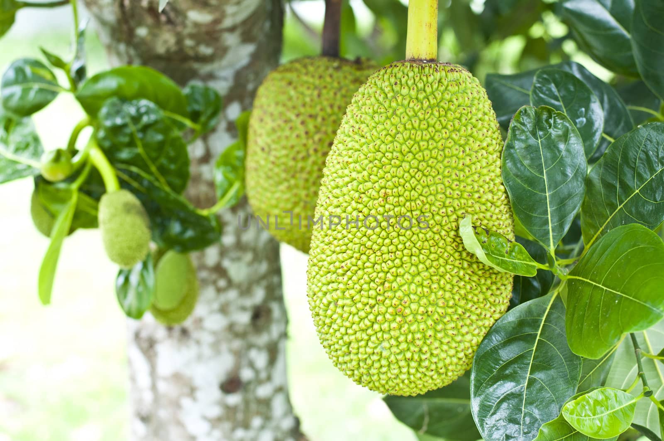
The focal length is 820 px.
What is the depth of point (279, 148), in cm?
97.1
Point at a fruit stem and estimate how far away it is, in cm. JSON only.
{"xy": [103, 166], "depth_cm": 102.0}
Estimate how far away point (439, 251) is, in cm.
73.2
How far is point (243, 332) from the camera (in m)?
1.337
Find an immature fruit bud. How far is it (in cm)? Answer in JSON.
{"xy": [124, 227], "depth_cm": 96.2}
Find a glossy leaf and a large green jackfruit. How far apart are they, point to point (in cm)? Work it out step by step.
Glossy leaf: pixel (544, 172), depth ≈ 73.9 cm
Large green jackfruit: pixel (424, 264), depth ≈ 73.2 cm
Gap in the image plane ≈ 13.7 cm
Depth gap = 73.9 - 73.2 = 0.7 cm
Total distance = sqrt(gap in the image plane^2 + depth gap^2) = sqrt(13.7^2 + 0.7^2) = 13.7 cm
